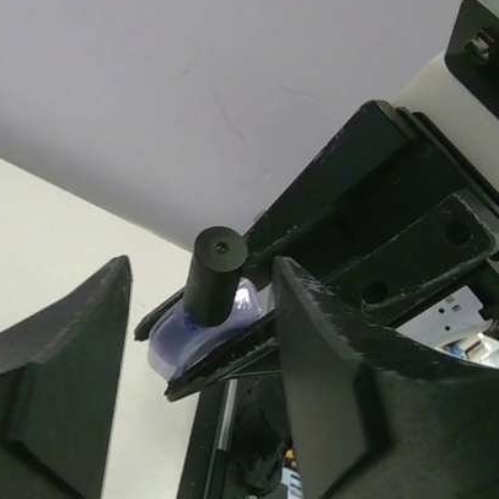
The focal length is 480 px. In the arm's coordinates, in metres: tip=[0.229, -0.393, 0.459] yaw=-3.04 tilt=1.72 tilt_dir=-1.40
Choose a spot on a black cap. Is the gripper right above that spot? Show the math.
Black cap: at (221, 247)
Spot straight below the gripper: (173, 308)
Error right in the picture ≈ -0.002 m
Error up in the picture ≈ -0.009 m (as if seen from straight overhead; perspective puts the point's pixel above the landing spot)
Picture right, in the arm's axes = (cos(yaw), sin(yaw)) = (cos(-3.04), sin(-3.04)) = (-0.995, -0.101)
Picture up, in the arm's axes = (-sin(yaw), cos(yaw)) = (0.101, -0.995)
Move = error right × picture right + error up × picture up = -0.002 × (-0.995, -0.101) + (-0.009) × (0.101, -0.995) = (0.001, 0.009) m
Target = tip + move = (0.229, -0.393) + (0.001, 0.009) = (0.230, -0.384) m
Length of the move = √(0.001² + 0.009²) = 0.009 m
Lined up (within 0.02 m)? 0.009 < 0.02, so yes
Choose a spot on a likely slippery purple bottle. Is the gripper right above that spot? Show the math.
Likely slippery purple bottle: at (219, 305)
Spot straight below the gripper: (173, 308)
Error right in the picture ≈ 0.007 m
Error up in the picture ≈ -0.012 m
Picture right, in the arm's axes = (cos(yaw), sin(yaw)) = (cos(-3.04), sin(-3.04)) = (-0.995, -0.101)
Picture up, in the arm's axes = (-sin(yaw), cos(yaw)) = (0.101, -0.995)
Move = error right × picture right + error up × picture up = 0.007 × (-0.995, -0.101) + (-0.012) × (0.101, -0.995) = (-0.008, 0.011) m
Target = tip + move = (0.229, -0.393) + (-0.008, 0.011) = (0.221, -0.382) m
Length of the move = √((-0.008)² + 0.011²) = 0.014 m
Lined up (within 0.02 m)? 0.014 < 0.02, so yes
